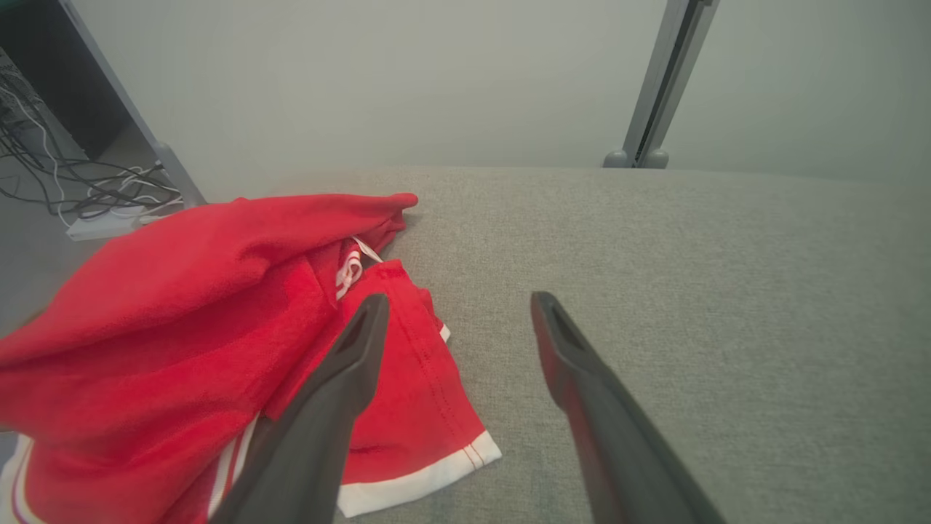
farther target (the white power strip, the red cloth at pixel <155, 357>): the white power strip
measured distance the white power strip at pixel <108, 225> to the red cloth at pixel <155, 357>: 118.0 centimeters
